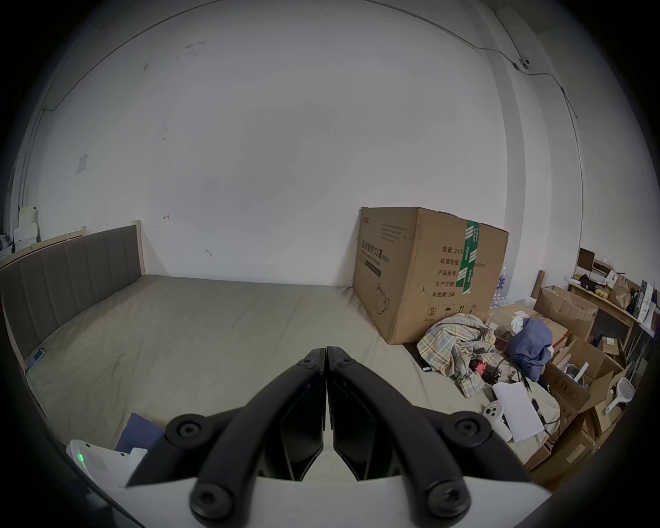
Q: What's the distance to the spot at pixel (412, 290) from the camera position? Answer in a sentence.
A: That's 61.9 centimeters.
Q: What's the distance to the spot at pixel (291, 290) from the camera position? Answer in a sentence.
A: That's 108.1 centimeters.
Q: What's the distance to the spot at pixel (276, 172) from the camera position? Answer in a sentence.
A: That's 101.0 centimeters.
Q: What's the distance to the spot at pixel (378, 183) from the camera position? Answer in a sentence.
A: That's 109.8 centimeters.
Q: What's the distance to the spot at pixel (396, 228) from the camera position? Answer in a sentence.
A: That's 69.0 centimeters.
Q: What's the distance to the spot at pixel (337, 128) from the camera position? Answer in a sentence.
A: That's 97.7 centimeters.
